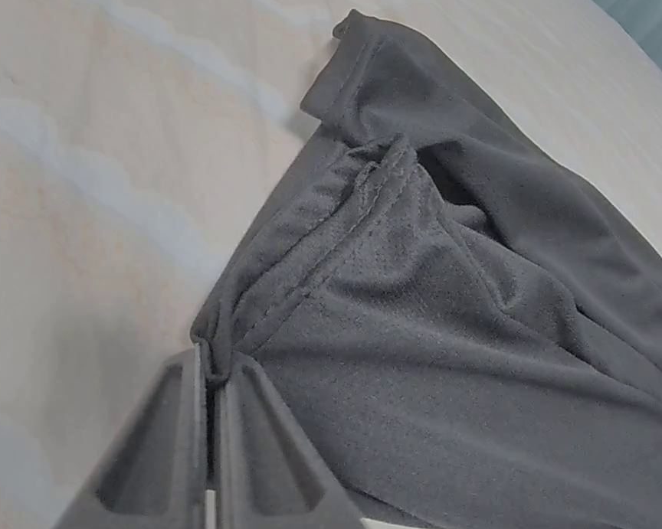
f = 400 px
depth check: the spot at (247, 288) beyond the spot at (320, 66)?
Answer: No
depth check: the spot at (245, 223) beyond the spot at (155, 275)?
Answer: Yes
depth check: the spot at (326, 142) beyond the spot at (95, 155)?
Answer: Yes
